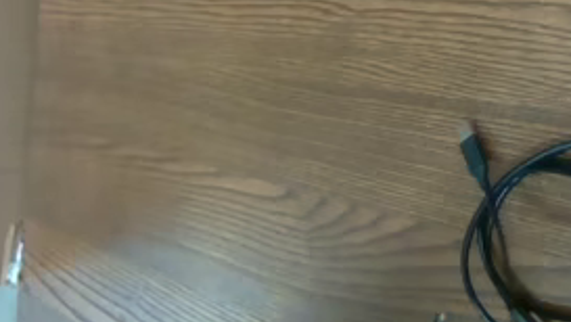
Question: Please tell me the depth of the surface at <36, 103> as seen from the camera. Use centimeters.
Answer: It's about 89.6 centimeters away.

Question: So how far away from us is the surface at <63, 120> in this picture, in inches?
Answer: Roughly 33.3 inches from the viewpoint.

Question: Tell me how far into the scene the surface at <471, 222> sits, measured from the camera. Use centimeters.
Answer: About 43.9 centimeters.

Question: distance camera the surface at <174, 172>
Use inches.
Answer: It's 27.3 inches away.

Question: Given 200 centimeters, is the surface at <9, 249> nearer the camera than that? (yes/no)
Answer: yes

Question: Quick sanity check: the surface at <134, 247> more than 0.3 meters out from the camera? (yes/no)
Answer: yes

